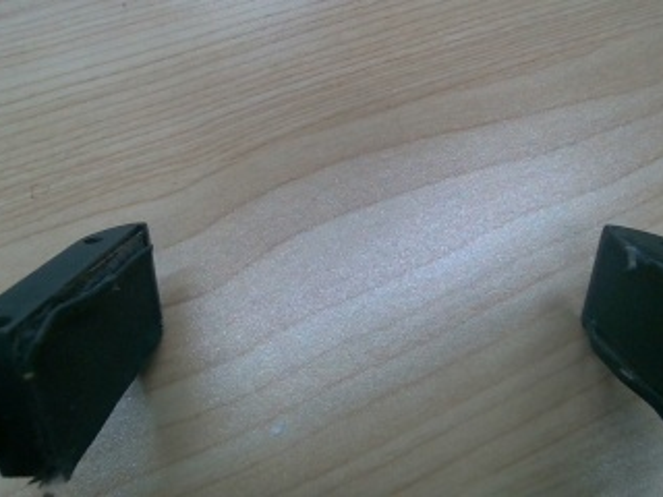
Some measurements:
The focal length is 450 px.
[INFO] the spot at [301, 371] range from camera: 0.101 m.
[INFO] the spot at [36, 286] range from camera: 0.065 m.
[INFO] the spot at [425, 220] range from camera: 0.113 m.
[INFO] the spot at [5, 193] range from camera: 0.117 m.
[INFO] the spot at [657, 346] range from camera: 0.072 m.
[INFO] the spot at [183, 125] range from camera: 0.124 m.
